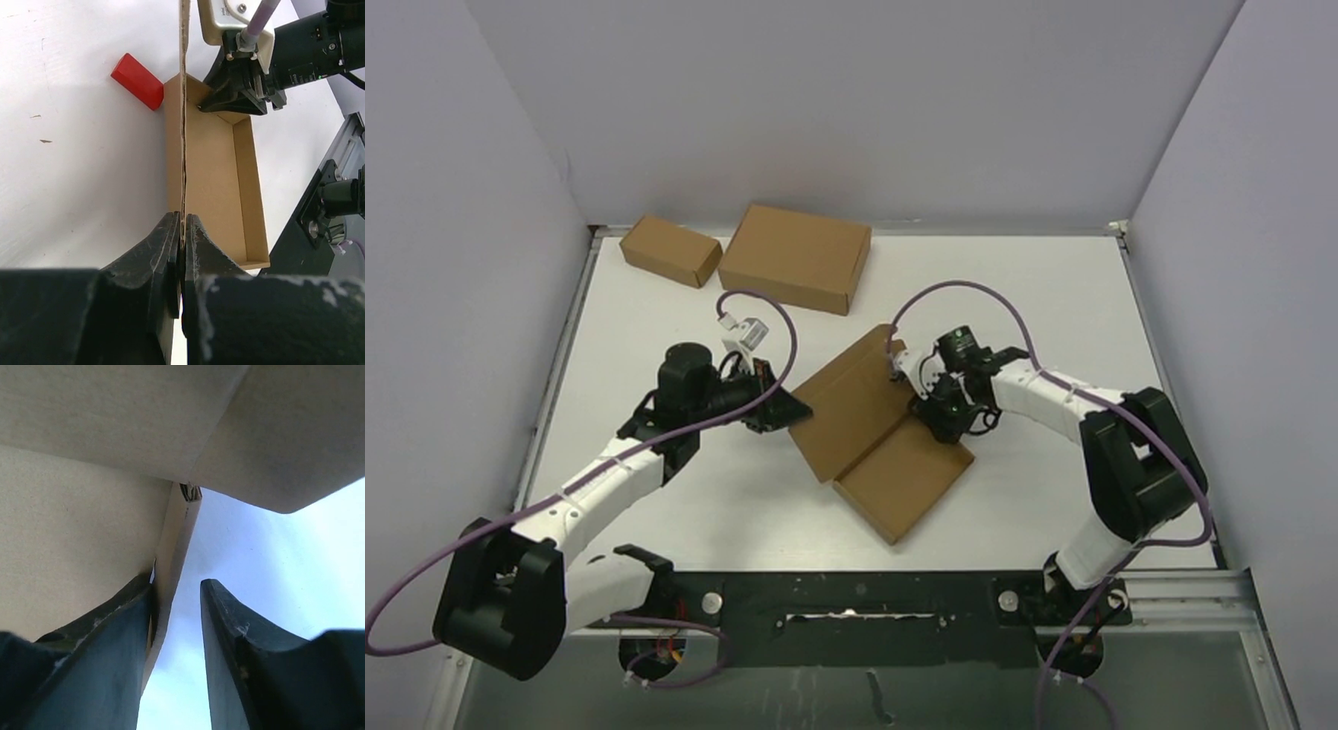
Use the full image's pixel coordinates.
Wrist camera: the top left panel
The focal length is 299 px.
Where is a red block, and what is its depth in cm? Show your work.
Location: (138, 80)
Edge pixels: (117, 63), (162, 99)
Apparent size = sqrt((162 - 117)**2 + (99 - 63)**2) = 58 px
Physical size ~ 5.8 cm
Distance from the camera = focal length * physical size / apparent size = 299 * 5.8 / 58 = 29.9 cm
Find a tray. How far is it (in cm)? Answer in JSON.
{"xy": [213, 183], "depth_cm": 35.6}
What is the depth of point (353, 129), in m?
0.709
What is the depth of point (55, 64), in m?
0.269
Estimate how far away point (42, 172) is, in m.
0.247
